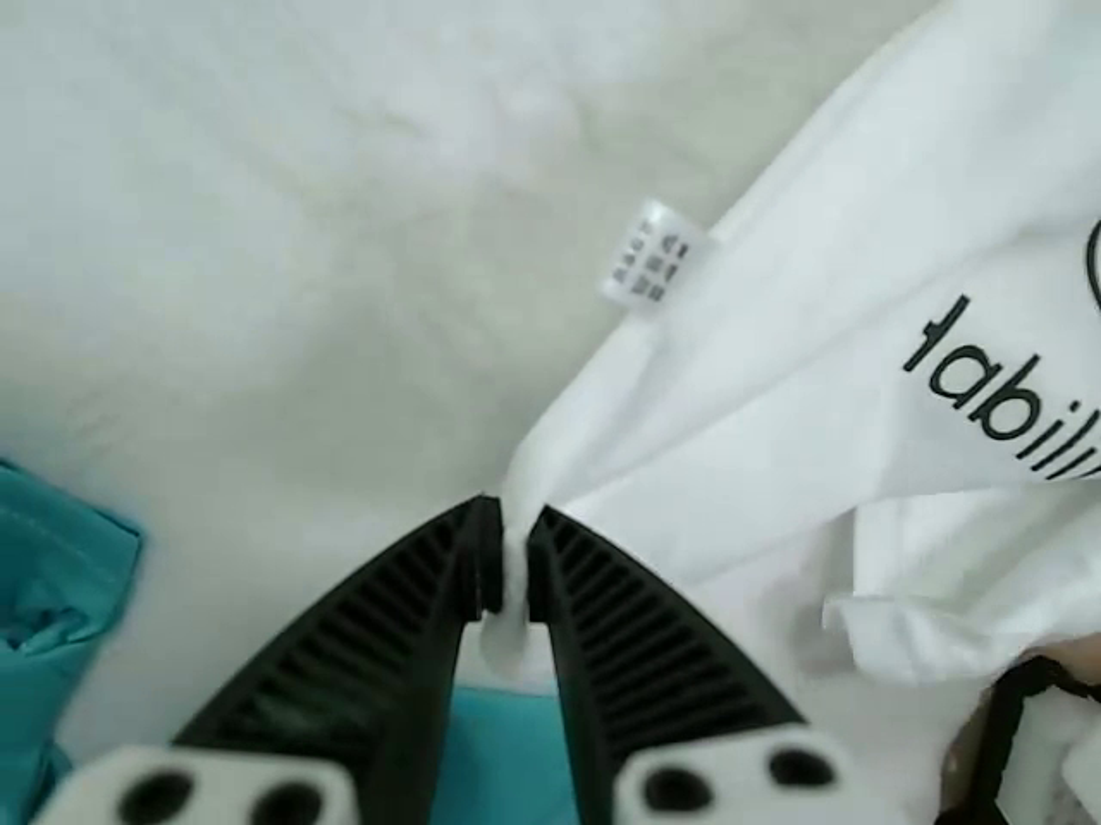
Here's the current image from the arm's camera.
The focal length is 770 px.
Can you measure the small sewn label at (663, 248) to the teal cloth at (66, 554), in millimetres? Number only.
145
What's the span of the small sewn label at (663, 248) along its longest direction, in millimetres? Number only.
20
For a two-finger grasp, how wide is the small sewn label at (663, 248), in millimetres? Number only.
14
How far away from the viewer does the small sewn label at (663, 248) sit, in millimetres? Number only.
155
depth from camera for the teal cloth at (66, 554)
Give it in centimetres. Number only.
17
